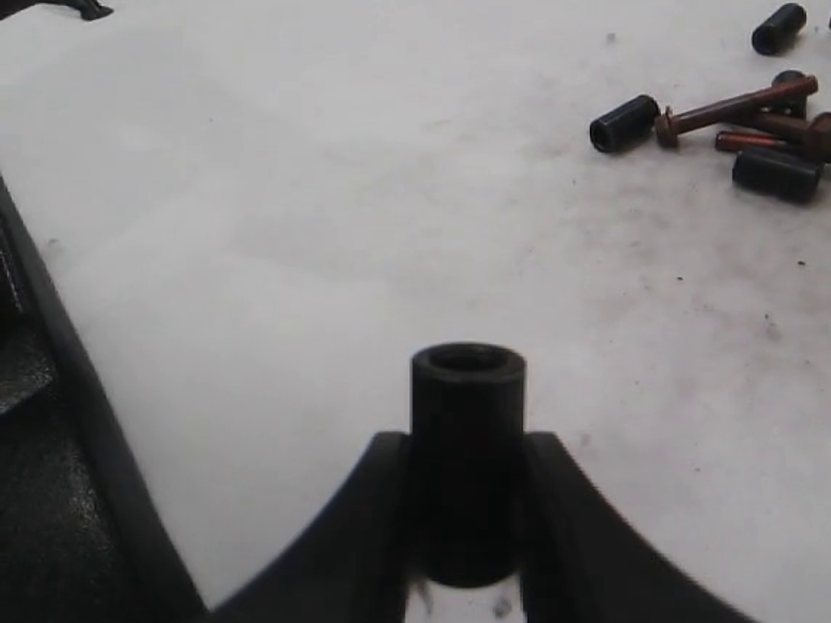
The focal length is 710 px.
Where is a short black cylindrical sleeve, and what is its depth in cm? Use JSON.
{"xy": [468, 391], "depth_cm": 10.7}
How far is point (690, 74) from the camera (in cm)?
40.6
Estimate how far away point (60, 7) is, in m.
0.611
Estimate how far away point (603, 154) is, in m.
0.361
